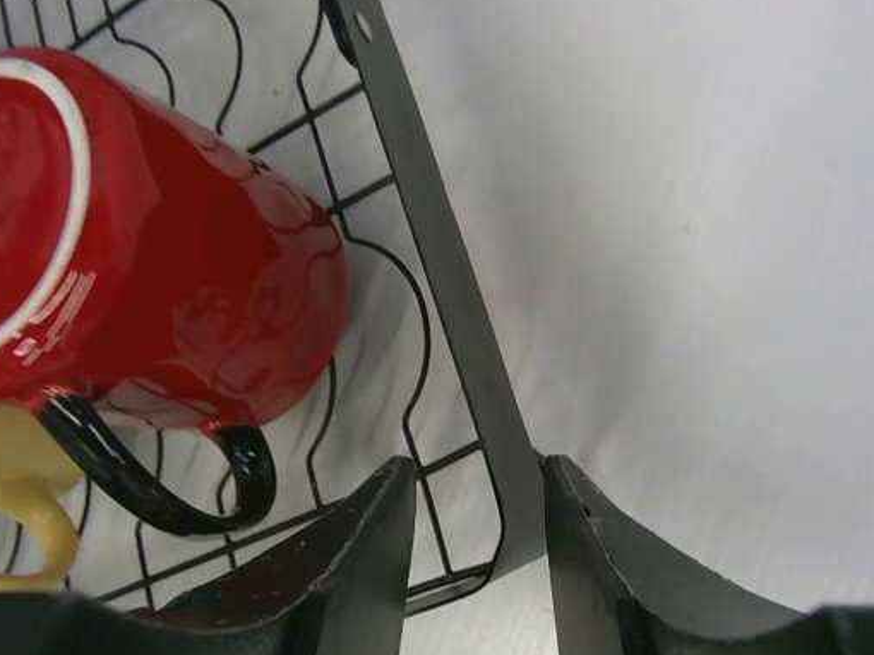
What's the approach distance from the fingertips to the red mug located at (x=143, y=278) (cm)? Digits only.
2.3

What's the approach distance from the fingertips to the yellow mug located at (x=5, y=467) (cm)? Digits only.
2.8

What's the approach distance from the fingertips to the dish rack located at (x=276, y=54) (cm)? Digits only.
17.9

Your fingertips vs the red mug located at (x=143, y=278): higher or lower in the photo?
Lower.

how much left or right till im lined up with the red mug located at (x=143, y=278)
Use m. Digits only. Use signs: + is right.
-0.068

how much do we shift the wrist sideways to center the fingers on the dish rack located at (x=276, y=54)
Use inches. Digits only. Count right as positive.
-3.1

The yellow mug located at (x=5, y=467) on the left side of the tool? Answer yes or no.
Yes.

